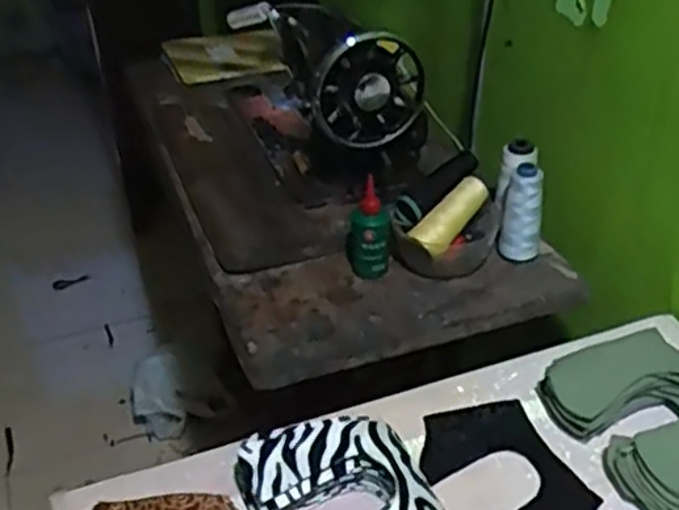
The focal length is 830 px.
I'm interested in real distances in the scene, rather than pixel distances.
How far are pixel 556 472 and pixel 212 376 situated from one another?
0.972 meters

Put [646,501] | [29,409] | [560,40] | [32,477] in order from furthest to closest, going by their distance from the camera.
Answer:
1. [29,409]
2. [32,477]
3. [560,40]
4. [646,501]

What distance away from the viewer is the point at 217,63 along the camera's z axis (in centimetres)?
134.7

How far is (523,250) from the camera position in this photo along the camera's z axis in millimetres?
925

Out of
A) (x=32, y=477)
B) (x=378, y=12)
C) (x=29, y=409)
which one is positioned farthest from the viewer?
(x=29, y=409)

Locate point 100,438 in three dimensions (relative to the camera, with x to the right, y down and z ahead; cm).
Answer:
(-47.3, 36.3, 165.1)

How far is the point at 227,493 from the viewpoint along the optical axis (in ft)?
2.195

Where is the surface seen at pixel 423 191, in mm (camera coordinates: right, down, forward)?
(93, -71, 920)

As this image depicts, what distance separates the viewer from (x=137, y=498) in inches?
26.03

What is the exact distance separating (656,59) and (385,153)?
0.310 metres

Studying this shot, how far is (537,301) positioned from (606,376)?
0.185m

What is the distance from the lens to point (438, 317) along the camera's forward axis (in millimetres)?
867

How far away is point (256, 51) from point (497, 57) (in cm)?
50.8

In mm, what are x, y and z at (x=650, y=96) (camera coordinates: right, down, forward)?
(307, -156, 813)

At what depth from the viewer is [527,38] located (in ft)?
3.214

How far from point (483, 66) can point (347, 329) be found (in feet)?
1.251

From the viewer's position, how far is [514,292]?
0.901 m

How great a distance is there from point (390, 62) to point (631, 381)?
424 mm

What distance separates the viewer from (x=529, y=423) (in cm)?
72.4

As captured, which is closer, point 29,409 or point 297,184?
point 297,184

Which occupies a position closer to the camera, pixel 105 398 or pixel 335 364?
pixel 335 364

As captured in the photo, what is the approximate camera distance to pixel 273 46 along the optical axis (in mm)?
1389

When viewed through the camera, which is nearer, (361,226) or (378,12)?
(361,226)
